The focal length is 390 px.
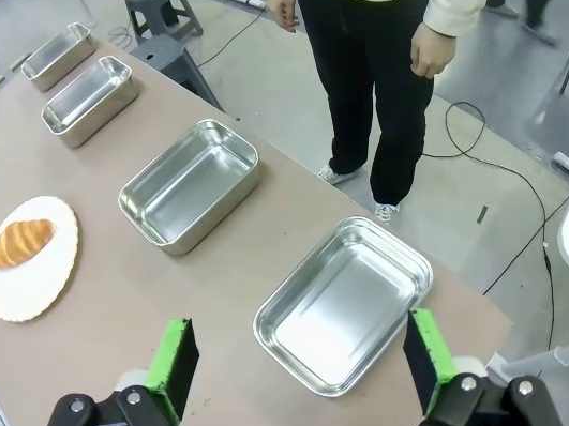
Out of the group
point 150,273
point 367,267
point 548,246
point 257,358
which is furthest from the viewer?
point 548,246

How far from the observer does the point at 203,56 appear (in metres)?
2.140

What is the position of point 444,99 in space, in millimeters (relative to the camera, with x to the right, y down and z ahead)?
(783, -561, 1734)

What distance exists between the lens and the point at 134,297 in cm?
48.6

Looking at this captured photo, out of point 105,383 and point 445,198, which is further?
point 445,198

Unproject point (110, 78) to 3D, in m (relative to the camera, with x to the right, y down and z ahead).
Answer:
(-0.358, -0.279, 0.711)

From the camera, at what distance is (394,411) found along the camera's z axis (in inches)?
14.83

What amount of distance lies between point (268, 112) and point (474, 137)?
986mm

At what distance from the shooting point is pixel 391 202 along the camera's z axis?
140.4 centimetres

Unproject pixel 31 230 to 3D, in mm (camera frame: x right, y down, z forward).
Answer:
(-404, 27, 526)

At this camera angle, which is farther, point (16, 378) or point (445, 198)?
point (445, 198)

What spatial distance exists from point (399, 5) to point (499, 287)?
1085 millimetres

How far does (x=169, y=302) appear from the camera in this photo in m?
0.477

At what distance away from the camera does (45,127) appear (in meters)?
0.692

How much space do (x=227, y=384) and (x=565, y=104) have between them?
6.984ft

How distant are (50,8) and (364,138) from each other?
340.4 centimetres

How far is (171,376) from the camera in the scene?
0.104 m

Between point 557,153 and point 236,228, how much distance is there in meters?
1.657

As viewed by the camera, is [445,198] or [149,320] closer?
[149,320]

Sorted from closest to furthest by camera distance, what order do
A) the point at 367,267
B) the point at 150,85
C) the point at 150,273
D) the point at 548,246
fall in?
the point at 367,267, the point at 150,273, the point at 150,85, the point at 548,246

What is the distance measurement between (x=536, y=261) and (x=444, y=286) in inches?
45.82

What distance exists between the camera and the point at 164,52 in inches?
57.93

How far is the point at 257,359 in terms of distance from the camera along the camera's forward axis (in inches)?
16.85
